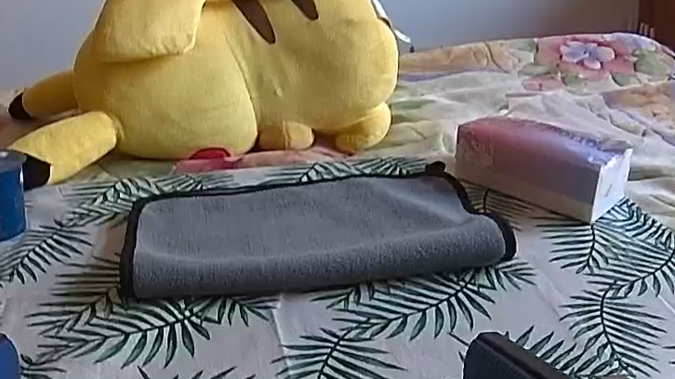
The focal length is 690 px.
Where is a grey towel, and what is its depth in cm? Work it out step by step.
Location: (315, 233)
Endpoints: (121, 255), (496, 215)
Apparent span = √((496 - 121)² + (255 - 215)²) = 377 px
Real span ≈ 28.9 cm
Distance = focal length × real span / apparent span = 690 × 28.9 / 377 = 52.9 cm
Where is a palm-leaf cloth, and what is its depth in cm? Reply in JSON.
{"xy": [202, 372], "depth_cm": 40.7}
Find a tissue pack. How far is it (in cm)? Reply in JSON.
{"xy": [541, 163], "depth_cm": 58.1}
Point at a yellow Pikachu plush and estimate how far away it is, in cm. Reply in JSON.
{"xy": [230, 59], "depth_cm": 77.7}
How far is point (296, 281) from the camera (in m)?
0.487
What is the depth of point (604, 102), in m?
0.915
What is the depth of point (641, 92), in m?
0.935
